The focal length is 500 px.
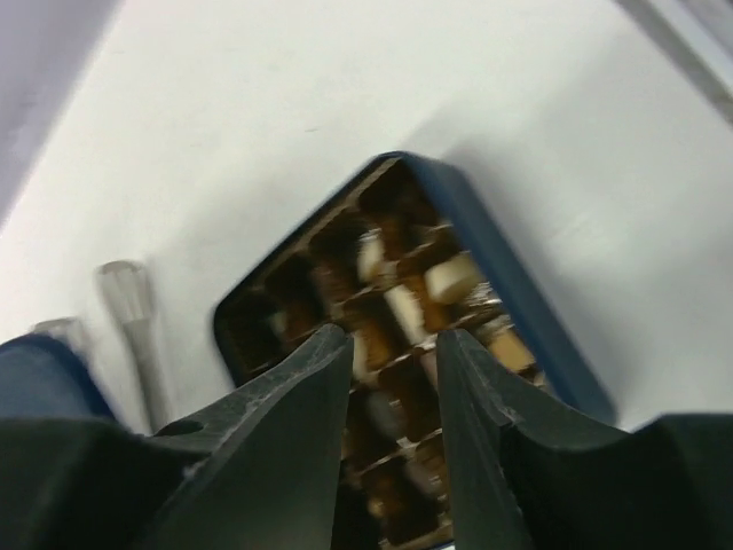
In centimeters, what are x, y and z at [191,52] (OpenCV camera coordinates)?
(-14.3, -18.3, 41.7)

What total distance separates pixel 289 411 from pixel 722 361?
8.86 inches

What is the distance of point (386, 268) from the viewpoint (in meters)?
0.276

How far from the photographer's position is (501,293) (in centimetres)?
22.4

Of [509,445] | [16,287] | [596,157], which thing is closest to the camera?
[509,445]

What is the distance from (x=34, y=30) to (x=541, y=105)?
1.602ft

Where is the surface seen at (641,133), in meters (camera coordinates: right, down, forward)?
(0.136, -0.070, 0.235)

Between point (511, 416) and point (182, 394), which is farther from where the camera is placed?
point (182, 394)

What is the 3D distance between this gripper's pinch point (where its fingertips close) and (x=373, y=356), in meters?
0.138

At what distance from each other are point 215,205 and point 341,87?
14.6 cm

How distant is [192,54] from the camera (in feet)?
1.370

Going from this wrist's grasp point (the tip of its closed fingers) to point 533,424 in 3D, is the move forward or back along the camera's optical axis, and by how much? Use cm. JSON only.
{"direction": "back", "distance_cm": 7.5}

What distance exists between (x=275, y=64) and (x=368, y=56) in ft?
0.267

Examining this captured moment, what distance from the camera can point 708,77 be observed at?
22.0 centimetres

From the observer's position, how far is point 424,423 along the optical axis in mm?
273

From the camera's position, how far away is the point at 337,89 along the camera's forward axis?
33.7cm

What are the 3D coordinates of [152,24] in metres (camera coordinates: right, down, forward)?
(-0.186, -0.219, 0.445)

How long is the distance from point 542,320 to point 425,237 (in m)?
0.072

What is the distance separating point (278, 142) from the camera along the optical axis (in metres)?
0.368

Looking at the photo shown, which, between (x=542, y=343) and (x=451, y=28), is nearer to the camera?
(x=542, y=343)

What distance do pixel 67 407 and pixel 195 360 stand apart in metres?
0.222

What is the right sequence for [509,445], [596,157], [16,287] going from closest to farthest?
1. [509,445]
2. [596,157]
3. [16,287]

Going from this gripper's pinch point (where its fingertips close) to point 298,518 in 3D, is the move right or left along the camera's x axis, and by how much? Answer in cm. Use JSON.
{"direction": "left", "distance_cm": 1.8}

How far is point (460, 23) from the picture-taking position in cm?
28.5

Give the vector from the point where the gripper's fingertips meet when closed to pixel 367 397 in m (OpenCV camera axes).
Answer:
(-0.007, 0.053, 0.142)

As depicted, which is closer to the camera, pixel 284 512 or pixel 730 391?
pixel 284 512

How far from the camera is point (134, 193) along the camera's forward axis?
18.50 inches
